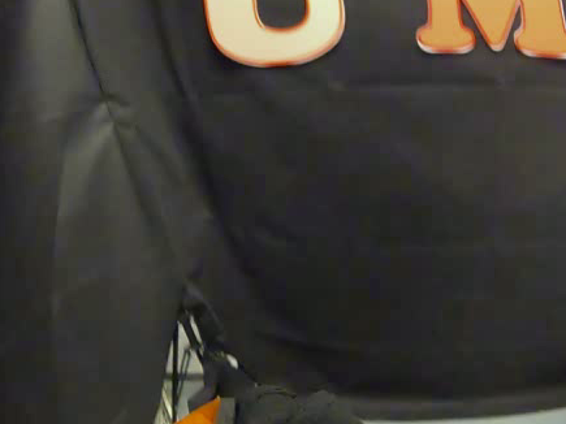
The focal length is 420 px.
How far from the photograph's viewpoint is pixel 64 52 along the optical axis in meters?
0.71

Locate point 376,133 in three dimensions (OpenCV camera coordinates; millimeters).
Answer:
(177, -165, 751)

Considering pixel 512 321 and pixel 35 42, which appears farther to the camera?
pixel 512 321

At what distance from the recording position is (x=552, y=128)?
2.187 ft

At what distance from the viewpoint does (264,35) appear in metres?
0.74

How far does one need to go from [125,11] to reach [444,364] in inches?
48.03

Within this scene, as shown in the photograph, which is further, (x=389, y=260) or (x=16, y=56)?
(x=389, y=260)

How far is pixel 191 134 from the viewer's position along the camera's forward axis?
34.35 inches

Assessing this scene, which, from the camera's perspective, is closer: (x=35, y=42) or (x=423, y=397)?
(x=35, y=42)

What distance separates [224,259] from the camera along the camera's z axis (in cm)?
95.9

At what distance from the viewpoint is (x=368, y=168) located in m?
0.78

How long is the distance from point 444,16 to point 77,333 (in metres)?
0.94

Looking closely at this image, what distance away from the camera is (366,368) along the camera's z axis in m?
1.00

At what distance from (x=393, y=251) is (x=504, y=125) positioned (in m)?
0.36

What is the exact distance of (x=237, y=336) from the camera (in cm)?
100.3

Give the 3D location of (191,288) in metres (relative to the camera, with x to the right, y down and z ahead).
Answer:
(-0.212, 0.205, 0.944)

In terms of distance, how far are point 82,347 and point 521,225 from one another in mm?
906

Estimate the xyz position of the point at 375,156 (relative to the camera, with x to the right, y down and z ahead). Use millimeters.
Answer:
(177, -118, 769)

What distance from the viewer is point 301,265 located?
0.90 m

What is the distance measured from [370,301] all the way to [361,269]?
3.70 inches

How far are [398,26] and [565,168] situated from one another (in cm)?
45.4
